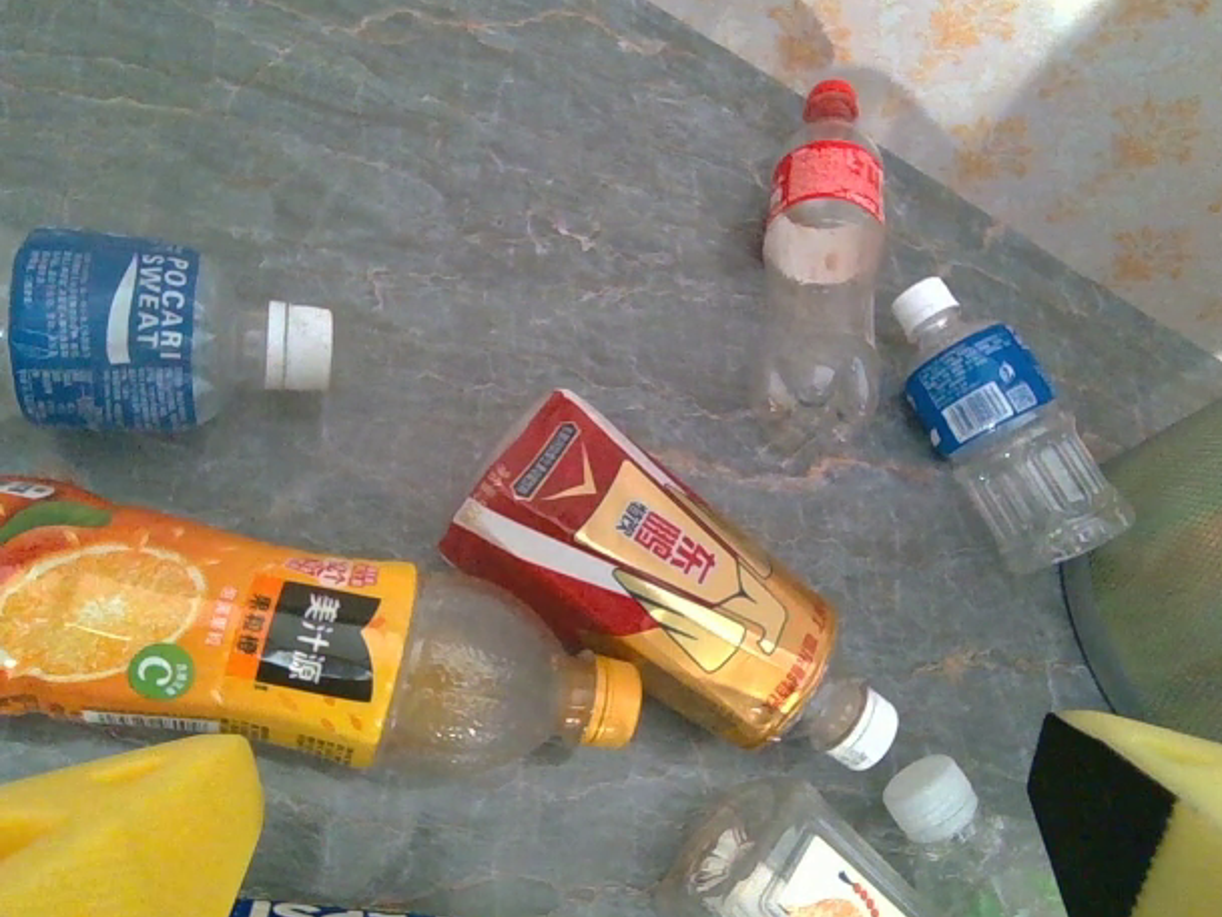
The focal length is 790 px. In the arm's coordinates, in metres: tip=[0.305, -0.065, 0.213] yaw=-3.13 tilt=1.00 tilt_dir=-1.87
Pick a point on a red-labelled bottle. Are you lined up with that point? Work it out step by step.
Red-labelled bottle: pixel (823, 203)
Going straight down, the gripper lands at: (386, 827)
Offset right in the picture ≈ 0.167 m
Offset up in the picture ≈ 0.288 m
Picture right, in the arm's axes = (cos(yaw), sin(yaw)) = (cos(-3.13), sin(-3.13)) = (-1.000, -0.012)
Picture up, in the arm's axes = (-sin(yaw), cos(yaw)) = (0.012, -1.000)
Move = offset right × picture right + offset up × picture up = 0.167 × (-1.000, -0.012) + 0.288 × (0.012, -1.000) = (-0.164, -0.290) m
New position = tip + move = (0.305, -0.065) + (-0.164, -0.290) = (0.141, -0.355) m
Length of the move = √((-0.164)² + (-0.290)²) = 0.333 m
Lined up (within 0.02 m)? 0.333 ≥ 0.02, so no
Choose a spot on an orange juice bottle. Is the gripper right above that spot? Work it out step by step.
Orange juice bottle: pixel (263, 653)
Going straight down, the gripper lands at: (386, 827)
Offset right in the picture ≈ -0.047 m
Offset up in the picture ≈ 0.041 m
Picture right, in the arm's axes = (cos(yaw), sin(yaw)) = (cos(-3.13), sin(-3.13)) = (-1.000, -0.012)
Picture up, in the arm's axes = (-sin(yaw), cos(yaw)) = (0.012, -1.000)
Move = offset right × picture right + offset up × picture up = -0.047 × (-1.000, -0.012) + 0.041 × (0.012, -1.000) = (0.047, -0.040) m
New position = tip + move = (0.305, -0.065) + (0.047, -0.040) = (0.352, -0.105) m
Length of the move = √(0.047² + (-0.040)²) = 0.062 m
Lined up (within 0.02 m)? 0.062 ≥ 0.02, so no
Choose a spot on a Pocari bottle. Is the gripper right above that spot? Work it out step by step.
Pocari bottle: pixel (121, 332)
Going straight down, the gripper lands at: (386, 827)
Offset right in the picture ≈ -0.104 m
Offset up in the picture ≈ 0.132 m
Picture right, in the arm's axes = (cos(yaw), sin(yaw)) = (cos(-3.13), sin(-3.13)) = (-1.000, -0.012)
Picture up, in the arm's axes = (-sin(yaw), cos(yaw)) = (0.012, -1.000)
Move = offset right × picture right + offset up × picture up = -0.104 × (-1.000, -0.012) + 0.132 × (0.012, -1.000) = (0.106, -0.131) m
New position = tip + move = (0.305, -0.065) + (0.106, -0.131) = (0.411, -0.196) m
Length of the move = √(0.106² + (-0.131)²) = 0.169 m
Lined up (within 0.02 m)? 0.169 ≥ 0.02, so no
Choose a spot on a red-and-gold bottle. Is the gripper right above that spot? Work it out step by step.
Red-and-gold bottle: pixel (663, 584)
Going straight down, the gripper lands at: (386, 827)
Offset right in the picture ≈ 0.070 m
Offset up in the picture ≈ 0.073 m
Picture right, in the arm's axes = (cos(yaw), sin(yaw)) = (cos(-3.13), sin(-3.13)) = (-1.000, -0.012)
Picture up, in the arm's axes = (-sin(yaw), cos(yaw)) = (0.012, -1.000)
Move = offset right × picture right + offset up × picture up = 0.070 × (-1.000, -0.012) + 0.073 × (0.012, -1.000) = (-0.069, -0.074) m
New position = tip + move = (0.305, -0.065) + (-0.069, -0.074) = (0.236, -0.139) m
Length of the move = √((-0.069)² + (-0.074)²) = 0.101 m
Lined up (within 0.02 m)? 0.101 ≥ 0.02, so no
